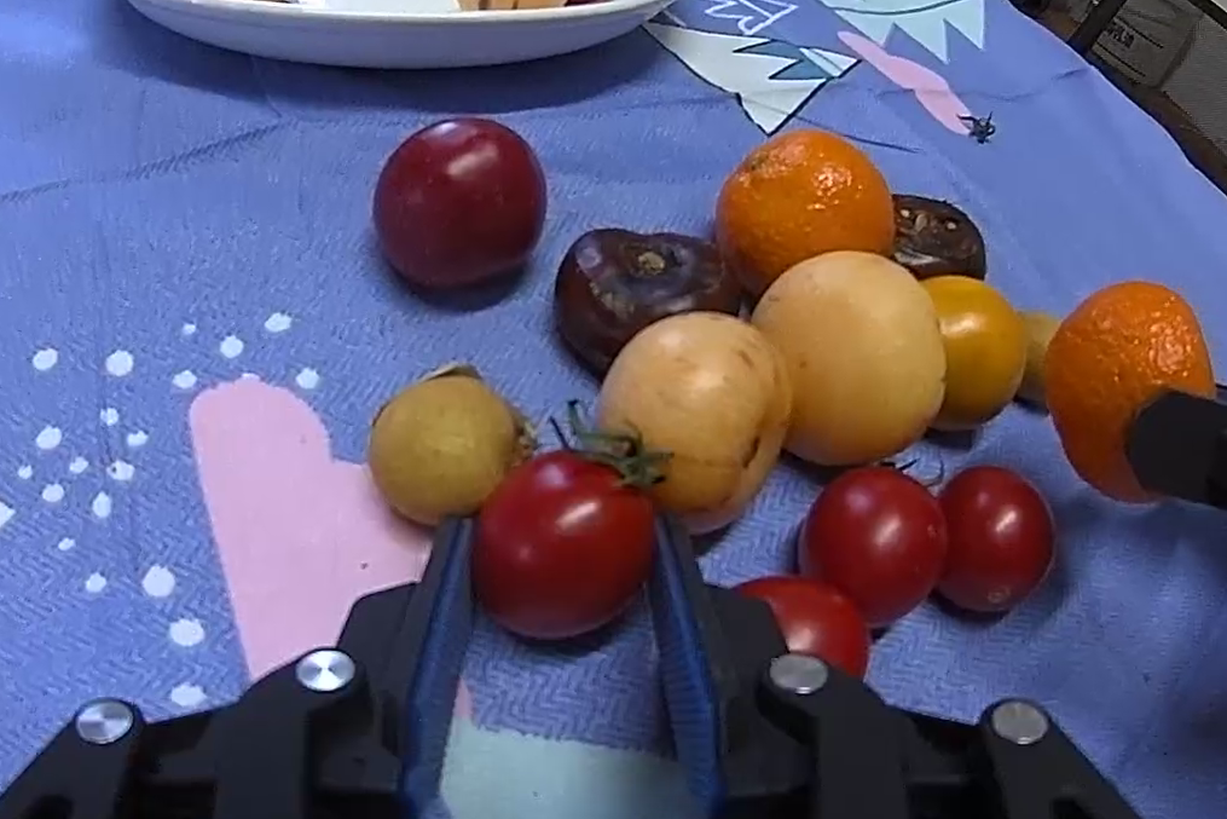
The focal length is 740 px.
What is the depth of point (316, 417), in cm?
14.7
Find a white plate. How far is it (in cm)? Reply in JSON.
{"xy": [391, 41], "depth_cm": 19.9}
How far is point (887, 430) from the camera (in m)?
0.137
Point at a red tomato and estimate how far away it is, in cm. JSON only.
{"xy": [562, 543], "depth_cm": 10.8}
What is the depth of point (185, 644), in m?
0.109
